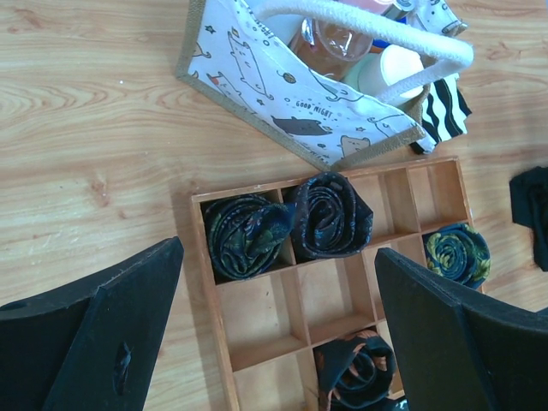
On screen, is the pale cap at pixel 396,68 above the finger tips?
yes
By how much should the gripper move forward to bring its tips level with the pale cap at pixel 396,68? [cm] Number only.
18.3
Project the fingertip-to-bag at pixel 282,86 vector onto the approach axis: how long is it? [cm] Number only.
17.8
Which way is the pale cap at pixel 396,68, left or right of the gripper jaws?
right
